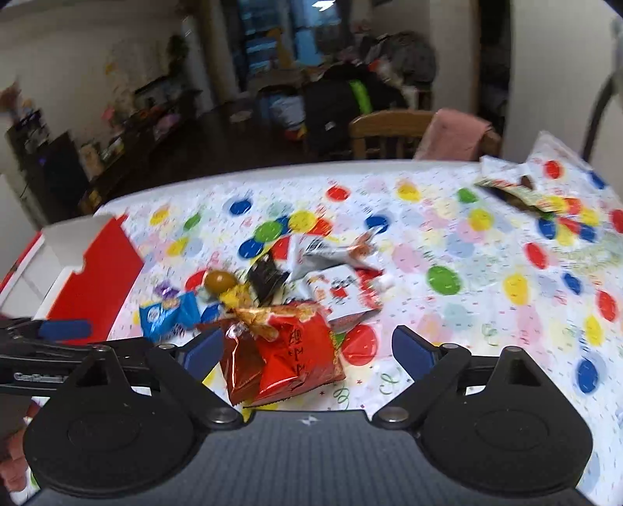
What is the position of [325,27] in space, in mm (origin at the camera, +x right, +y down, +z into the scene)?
(274, -3565, 3412)

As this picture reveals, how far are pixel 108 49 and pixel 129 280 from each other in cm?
358.2

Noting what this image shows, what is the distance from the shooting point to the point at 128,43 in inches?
90.10

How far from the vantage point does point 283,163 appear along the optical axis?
2198mm

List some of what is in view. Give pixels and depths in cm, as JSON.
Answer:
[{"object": "wooden chair", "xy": [389, 129], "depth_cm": 74.9}, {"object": "red bag", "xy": [300, 350], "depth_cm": 20.8}]

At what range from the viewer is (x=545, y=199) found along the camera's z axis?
38.3 cm

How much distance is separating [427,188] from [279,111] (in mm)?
2300

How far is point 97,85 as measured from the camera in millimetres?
2092

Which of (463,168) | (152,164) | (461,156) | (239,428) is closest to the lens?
(239,428)

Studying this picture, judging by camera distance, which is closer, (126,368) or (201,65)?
(126,368)

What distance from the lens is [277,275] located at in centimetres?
33.5

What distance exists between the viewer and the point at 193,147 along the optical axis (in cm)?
291.5

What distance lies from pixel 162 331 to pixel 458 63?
2.146 metres

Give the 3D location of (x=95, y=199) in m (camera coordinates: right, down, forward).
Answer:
(-1.758, -0.500, 1.913)

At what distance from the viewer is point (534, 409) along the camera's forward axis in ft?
0.150

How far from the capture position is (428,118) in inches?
27.91

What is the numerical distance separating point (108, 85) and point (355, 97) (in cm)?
279.1

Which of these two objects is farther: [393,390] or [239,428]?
[393,390]
